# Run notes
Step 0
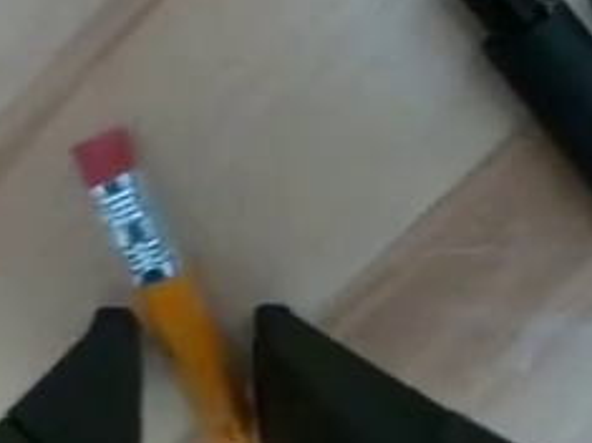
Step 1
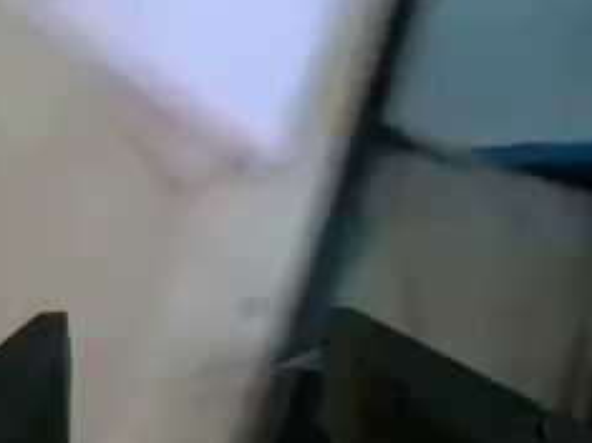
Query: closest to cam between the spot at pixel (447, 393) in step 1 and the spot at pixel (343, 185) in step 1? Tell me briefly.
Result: The spot at pixel (447, 393) in step 1 sits closer.
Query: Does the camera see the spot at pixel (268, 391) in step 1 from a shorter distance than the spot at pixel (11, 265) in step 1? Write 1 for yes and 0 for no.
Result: 0
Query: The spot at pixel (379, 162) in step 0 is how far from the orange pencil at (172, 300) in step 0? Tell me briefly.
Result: Straight line: 1.0 inches.
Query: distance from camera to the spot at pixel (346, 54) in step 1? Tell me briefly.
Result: Maybe 9.8 inches.
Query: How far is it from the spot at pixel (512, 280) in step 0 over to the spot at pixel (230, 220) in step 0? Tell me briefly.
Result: The distance is about 1.2 inches.
